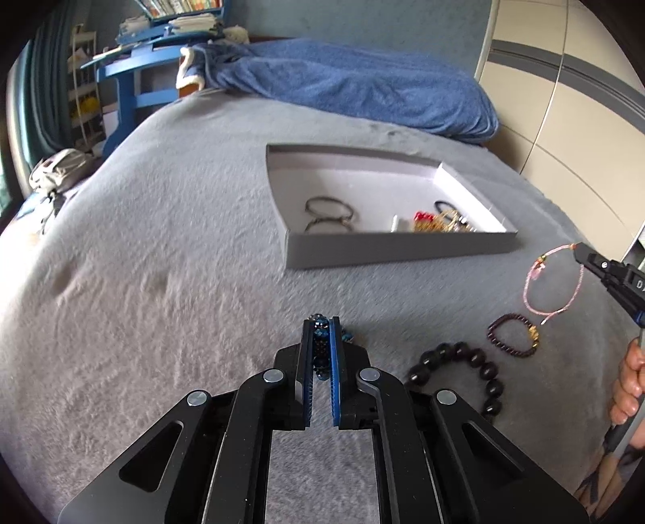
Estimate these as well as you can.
Q1. Measured from the camera, is pixel x=508, y=134 farther than the grey bed located at x=161, y=262? True or false?
A1. true

Q2. Identify whichever of pixel x=422, y=204 and pixel x=456, y=442 lies farther from the camera.
A2. pixel x=422, y=204

Q3. Which sits further from the lens, pixel x=309, y=268 or pixel x=132, y=325?
A3. pixel x=309, y=268

Q4. Guess how far pixel x=450, y=281 is from the lens.
A4. 211mm

Q5. Give me the depth of pixel x=221, y=92.
A5. 683mm

Q6. What distance is there between the grey bed located at x=161, y=262 and pixel x=450, y=281?
A6. 254mm

Q7. Give the 3D distance separating pixel x=508, y=134 and pixel x=422, y=204.
A7. 1697mm

